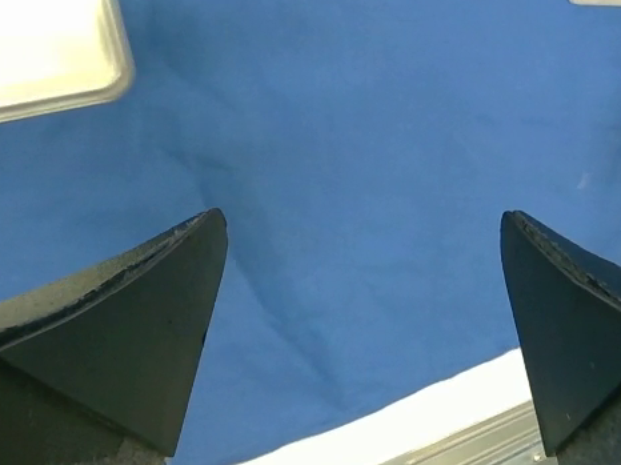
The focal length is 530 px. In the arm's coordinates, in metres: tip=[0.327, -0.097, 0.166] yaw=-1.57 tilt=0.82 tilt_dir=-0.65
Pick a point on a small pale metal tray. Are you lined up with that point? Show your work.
Small pale metal tray: pixel (43, 43)
Going straight down, the gripper lands at: (219, 128)
Gap right in the image ≈ -0.072 m
Gap up in the image ≈ 0.045 m
Image right, in the arm's axes = (cos(yaw), sin(yaw)) = (cos(-1.57), sin(-1.57)) = (0.001, -1.000)
Image up, in the arm's axes = (-sin(yaw), cos(yaw)) = (1.000, 0.001)
Move = gap right × image right + gap up × image up = -0.072 × (0.001, -1.000) + 0.045 × (1.000, 0.001) = (0.045, 0.072) m
New position = tip + move = (0.327, -0.097) + (0.045, 0.072) = (0.372, -0.025) m
Distance to move = √(0.045² + 0.072²) = 0.085 m
Lined up (within 0.02 m)? 0.085 ≥ 0.02, so no
